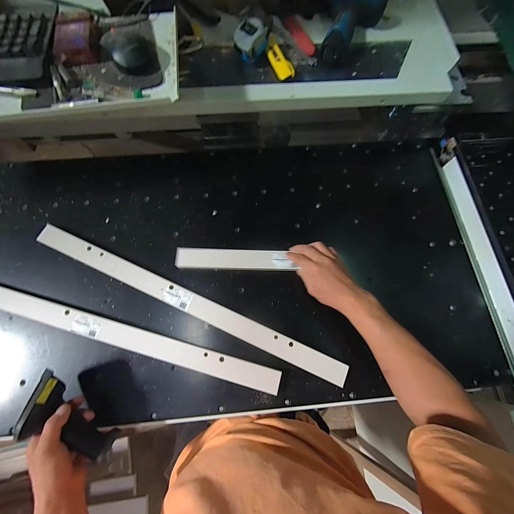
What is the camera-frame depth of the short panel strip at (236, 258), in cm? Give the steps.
Edges: (175, 258), (292, 261)
True size across the line of sight: about 25.2 cm
Size in pixels = sqrt((292 - 175)^2 + (261 - 258)^2) = 117 px
Focal length: about 240 px
Depth = focal length * true size / size in pixels = 240 * 25.2 / 117 = 51.7 cm
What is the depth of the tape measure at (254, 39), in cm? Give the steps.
Edges: (252, 16), (251, 62)
True size across the line of sight: about 9.9 cm
Size in pixels = sqrt((252 - 251)^2 + (62 - 16)^2) = 46 px
Depth = focal length * true size / size in pixels = 240 * 9.9 / 46 = 51.7 cm
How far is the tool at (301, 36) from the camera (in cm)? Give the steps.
Edges: (286, 17), (312, 55)
True size across the line of sight: about 10.6 cm
Size in pixels = sqrt((312 - 286)^2 + (55 - 17)^2) = 46 px
Depth = focal length * true size / size in pixels = 240 * 10.6 / 46 = 55.3 cm
